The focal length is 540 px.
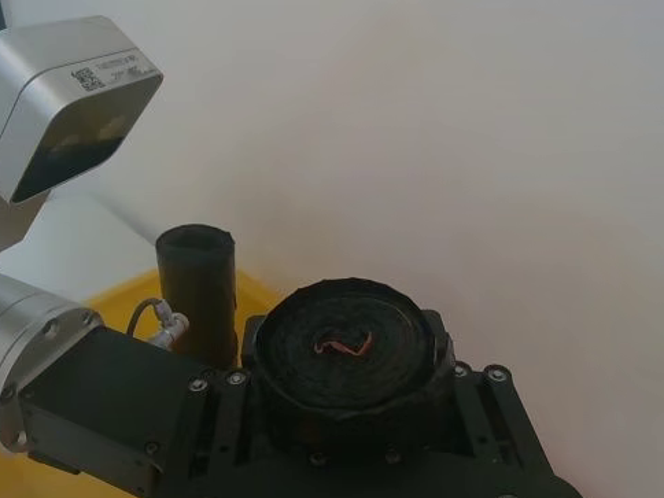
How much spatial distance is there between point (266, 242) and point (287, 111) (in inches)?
4.91

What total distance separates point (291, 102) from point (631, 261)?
23.9 centimetres

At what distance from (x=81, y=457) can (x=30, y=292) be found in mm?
71

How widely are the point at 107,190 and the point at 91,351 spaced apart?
0.511 meters

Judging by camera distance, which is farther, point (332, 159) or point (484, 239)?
point (332, 159)

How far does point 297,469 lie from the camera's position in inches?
4.49

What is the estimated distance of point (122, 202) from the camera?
2.166 ft

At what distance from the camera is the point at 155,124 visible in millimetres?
531

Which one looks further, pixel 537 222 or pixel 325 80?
pixel 325 80

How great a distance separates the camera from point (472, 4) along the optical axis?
265 mm

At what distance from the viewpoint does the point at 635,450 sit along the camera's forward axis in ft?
0.937

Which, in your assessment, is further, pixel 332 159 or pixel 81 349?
pixel 332 159

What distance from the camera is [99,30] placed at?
0.167 meters

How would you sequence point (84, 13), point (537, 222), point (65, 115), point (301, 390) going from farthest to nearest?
1. point (84, 13)
2. point (537, 222)
3. point (65, 115)
4. point (301, 390)

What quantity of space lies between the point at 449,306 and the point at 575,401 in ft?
0.291

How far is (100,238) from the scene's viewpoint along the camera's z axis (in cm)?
59.2

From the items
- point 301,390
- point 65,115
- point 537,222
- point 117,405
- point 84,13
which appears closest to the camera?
point 301,390

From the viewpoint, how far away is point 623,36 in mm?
223

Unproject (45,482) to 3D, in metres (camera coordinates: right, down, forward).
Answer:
(-0.193, 0.157, 0.361)

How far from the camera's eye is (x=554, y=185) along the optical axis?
26.7 centimetres

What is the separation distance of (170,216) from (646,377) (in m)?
0.464

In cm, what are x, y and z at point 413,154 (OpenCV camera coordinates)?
(4.9, -5.7, 32.2)

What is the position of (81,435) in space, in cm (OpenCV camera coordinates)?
(-9.1, 6.8, 19.6)
